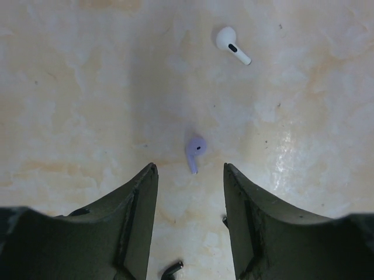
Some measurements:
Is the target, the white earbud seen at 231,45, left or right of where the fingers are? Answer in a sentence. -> Aligning the TCP with the white earbud seen at 231,45 requires a shift to the right.
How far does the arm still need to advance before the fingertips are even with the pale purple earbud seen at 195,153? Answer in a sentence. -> Along where the gripper points, the separation between its tips and the pale purple earbud seen at 195,153 is 3.8cm.
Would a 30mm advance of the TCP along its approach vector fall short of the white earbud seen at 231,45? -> yes
